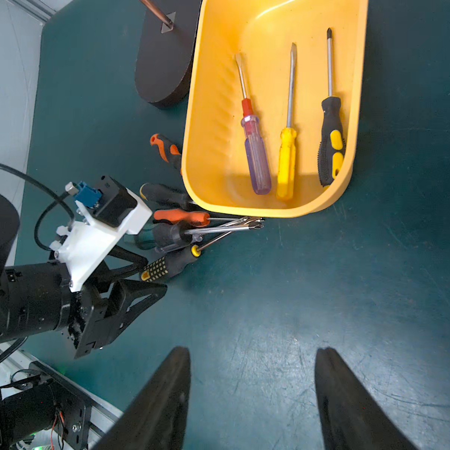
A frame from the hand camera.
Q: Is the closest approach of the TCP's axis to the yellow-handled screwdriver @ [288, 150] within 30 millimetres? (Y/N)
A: N
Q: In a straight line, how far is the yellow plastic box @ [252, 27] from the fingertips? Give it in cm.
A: 34.1 centimetres in a straight line.
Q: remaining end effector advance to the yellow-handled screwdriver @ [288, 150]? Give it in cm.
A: 19.6 centimetres ahead.
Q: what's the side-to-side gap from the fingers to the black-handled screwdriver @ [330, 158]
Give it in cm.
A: Best guess: 7.8 centimetres right.
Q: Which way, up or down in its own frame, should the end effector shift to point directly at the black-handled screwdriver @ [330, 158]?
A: Shift up.
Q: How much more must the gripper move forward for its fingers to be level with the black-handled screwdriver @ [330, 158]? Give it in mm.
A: Still 165 millimetres.
